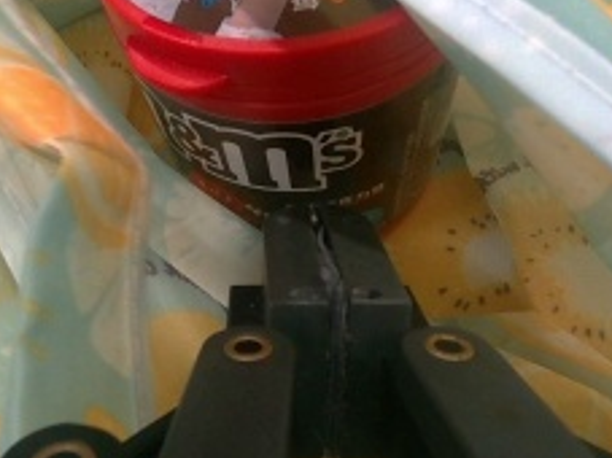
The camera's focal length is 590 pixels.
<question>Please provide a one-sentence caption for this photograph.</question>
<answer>A black robotic gripper points towards a brown M&M's container resting among fruit-patterned, translucent material.</answer>
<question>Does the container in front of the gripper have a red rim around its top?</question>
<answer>Yes, the container has a red rim around its top.</answer>
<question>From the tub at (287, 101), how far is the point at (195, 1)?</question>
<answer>Around 1.8 cm.</answer>
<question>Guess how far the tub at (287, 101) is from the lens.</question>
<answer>Around 8.3 cm.</answer>
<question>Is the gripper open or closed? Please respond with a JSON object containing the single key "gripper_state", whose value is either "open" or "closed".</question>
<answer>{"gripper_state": "closed"}</answer>
